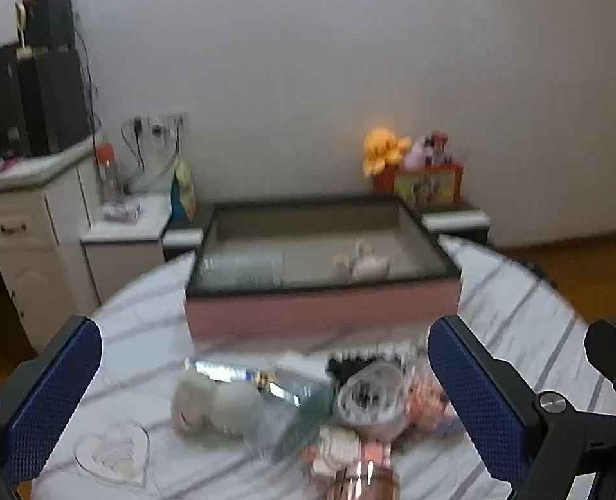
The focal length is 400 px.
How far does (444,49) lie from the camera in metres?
1.375

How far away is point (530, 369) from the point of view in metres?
0.312

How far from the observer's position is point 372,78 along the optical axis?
140.6 cm

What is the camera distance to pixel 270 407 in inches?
10.19

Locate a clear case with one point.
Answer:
(245,270)

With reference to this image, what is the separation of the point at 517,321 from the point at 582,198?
1909mm

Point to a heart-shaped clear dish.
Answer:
(113, 454)

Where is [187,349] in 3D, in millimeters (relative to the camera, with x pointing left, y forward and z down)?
(112, 358, 97)

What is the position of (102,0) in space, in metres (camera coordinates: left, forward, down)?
(0.769, 1.140, -0.946)

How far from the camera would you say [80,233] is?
1182mm

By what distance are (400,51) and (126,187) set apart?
1226mm

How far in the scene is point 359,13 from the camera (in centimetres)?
128.7

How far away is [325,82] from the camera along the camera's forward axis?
1.396 m

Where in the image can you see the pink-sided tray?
(322, 322)

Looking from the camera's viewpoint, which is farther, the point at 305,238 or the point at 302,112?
the point at 302,112

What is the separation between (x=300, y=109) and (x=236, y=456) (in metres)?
1.360

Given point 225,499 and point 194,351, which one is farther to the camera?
point 194,351

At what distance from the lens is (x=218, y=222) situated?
54.9cm

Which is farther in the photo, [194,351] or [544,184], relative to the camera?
[544,184]

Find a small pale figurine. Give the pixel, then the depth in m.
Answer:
[364, 264], 0.424 m

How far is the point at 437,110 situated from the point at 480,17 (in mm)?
457
